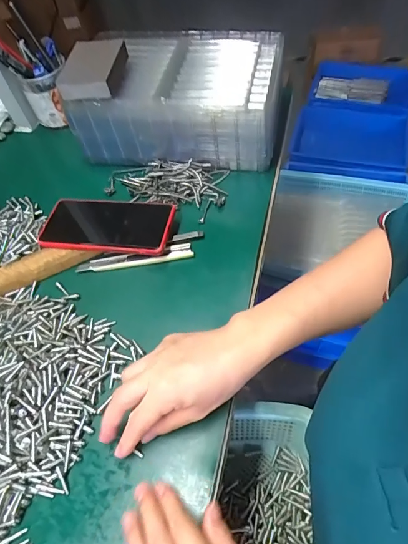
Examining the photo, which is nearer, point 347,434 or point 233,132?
point 347,434

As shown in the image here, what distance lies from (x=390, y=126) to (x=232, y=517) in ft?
4.548

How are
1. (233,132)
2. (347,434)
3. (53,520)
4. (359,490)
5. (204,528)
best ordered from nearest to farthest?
1. (359,490)
2. (347,434)
3. (204,528)
4. (53,520)
5. (233,132)

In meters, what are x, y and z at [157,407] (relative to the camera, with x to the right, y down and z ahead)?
(-0.038, 0.109, 0.302)

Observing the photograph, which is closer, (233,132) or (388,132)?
(233,132)

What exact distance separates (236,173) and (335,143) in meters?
0.965

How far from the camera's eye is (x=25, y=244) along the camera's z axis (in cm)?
46.1

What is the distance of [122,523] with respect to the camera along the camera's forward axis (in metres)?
0.300

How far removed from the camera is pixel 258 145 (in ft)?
1.560

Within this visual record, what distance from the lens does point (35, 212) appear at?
0.509 metres

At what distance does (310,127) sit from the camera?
1.345 meters

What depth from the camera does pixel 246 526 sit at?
1.289 feet

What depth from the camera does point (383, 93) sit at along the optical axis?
5.027ft

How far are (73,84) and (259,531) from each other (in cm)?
54.7

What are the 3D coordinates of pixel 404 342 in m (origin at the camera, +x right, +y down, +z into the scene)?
(0.118, 0.041, 0.219)

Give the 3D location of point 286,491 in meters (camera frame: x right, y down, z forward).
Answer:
(0.093, 0.246, 0.419)

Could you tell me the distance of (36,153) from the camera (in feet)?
2.103

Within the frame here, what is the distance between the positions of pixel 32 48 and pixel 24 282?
1.180 feet

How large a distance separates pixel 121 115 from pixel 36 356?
0.996ft

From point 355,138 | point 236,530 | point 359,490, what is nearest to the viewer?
point 359,490

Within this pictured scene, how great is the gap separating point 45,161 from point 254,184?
0.378 m

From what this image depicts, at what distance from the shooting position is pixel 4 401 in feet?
1.109

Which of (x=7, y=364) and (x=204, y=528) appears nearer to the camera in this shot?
(x=204, y=528)
